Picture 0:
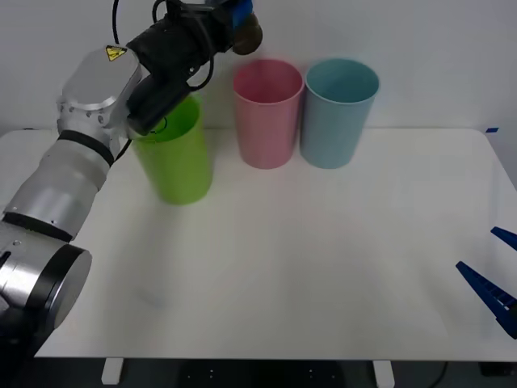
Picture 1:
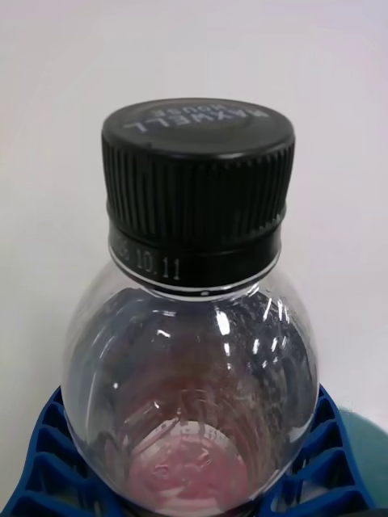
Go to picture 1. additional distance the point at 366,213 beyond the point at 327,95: 70 mm
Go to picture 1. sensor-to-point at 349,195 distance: 299 mm
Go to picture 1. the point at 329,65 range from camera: 243 mm
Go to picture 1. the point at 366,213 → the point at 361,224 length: 12 mm
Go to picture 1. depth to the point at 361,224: 323 mm
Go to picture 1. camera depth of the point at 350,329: 382 mm
